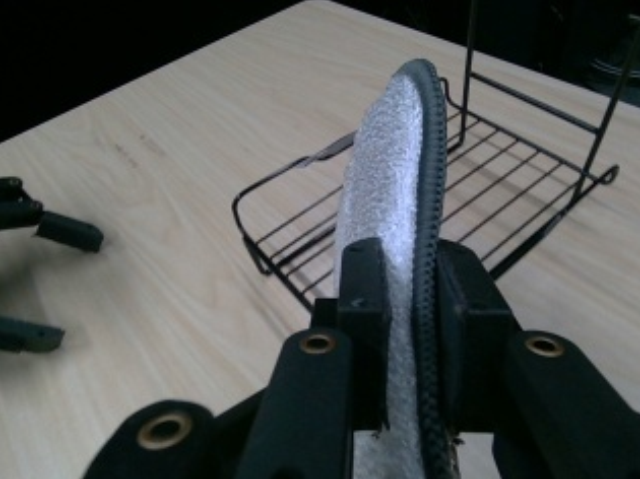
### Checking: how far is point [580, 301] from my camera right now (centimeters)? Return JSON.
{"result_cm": 24.8}

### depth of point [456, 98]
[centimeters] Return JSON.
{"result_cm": 39.9}

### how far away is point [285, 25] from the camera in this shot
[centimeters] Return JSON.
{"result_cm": 55.4}

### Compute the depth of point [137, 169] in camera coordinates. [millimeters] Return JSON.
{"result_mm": 413}

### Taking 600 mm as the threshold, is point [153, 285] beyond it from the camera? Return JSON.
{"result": false}

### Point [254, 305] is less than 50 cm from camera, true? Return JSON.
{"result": true}

